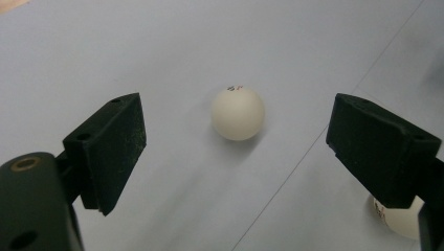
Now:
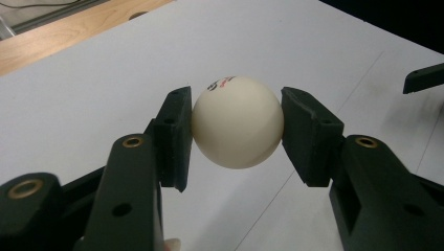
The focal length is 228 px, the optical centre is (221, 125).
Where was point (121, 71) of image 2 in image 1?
[114, 22]
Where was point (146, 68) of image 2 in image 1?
[142, 18]
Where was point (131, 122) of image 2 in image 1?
[128, 83]
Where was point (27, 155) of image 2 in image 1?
[12, 122]
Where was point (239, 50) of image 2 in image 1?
out of view
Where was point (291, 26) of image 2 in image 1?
out of view
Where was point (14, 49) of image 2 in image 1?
out of view
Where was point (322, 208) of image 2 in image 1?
[347, 181]
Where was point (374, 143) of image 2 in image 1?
on the gripper
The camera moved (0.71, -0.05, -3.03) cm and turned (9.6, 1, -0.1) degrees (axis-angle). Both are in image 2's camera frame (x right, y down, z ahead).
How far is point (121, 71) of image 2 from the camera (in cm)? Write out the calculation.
In image 1: (114, 22)
Lens distortion: small
Corrected for the turn = (114, 22) rotated by (-9.6, -1, 0.1) degrees = (116, 64)
Parallax in y = 64 - 71 = -7 px, too small to triangulate
Estimated depth ≈ 26.8 cm
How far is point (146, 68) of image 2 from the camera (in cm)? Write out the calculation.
In image 1: (142, 18)
Lens distortion: small
Corrected for the turn = (142, 18) rotated by (-9.6, -1, 0.1) degrees = (143, 61)
Parallax in y = 61 - 68 = -7 px, too small to triangulate
Estimated depth ≈ 27.5 cm
